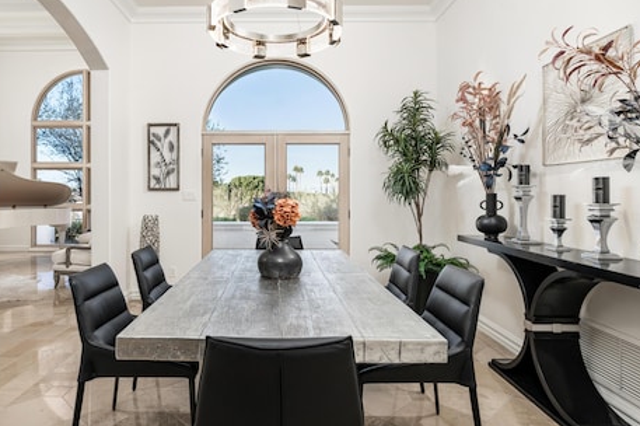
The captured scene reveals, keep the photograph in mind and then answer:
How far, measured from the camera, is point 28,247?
25.9ft

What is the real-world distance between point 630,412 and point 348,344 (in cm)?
210

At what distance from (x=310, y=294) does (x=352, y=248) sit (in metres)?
3.13

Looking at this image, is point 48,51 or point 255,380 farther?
point 48,51

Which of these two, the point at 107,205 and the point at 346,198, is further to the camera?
the point at 346,198

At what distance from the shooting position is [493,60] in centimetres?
385

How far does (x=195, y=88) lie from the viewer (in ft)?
16.4

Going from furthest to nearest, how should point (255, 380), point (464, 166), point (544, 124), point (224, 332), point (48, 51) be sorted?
point (48, 51) > point (464, 166) > point (544, 124) > point (224, 332) > point (255, 380)

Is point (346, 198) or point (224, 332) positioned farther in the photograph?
point (346, 198)

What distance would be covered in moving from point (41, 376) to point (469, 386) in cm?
274

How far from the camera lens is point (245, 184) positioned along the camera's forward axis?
17.2 ft

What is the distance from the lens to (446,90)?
4.94 m

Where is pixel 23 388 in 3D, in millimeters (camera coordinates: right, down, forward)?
(-1928, 1139, 2665)

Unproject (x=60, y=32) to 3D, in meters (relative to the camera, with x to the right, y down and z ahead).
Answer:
(-4.56, -3.17, 6.96)

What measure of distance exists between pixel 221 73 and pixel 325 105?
1.34 metres

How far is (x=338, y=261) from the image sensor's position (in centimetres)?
310

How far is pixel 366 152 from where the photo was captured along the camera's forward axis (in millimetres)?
5221

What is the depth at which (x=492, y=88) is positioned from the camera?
11.9ft

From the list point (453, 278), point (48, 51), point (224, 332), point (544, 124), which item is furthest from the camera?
point (48, 51)

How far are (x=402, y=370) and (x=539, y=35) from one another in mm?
2611

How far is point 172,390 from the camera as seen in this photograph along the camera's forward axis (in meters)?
2.78

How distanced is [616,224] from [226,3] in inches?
102

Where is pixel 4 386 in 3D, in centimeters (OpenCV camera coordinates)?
(-208, 114, 269)
